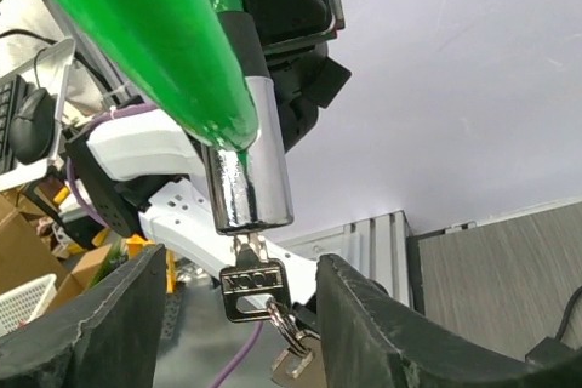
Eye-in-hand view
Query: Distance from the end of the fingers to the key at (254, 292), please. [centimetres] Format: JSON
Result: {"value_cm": 1.2}
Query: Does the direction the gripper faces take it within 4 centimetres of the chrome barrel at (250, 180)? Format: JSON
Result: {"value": true}
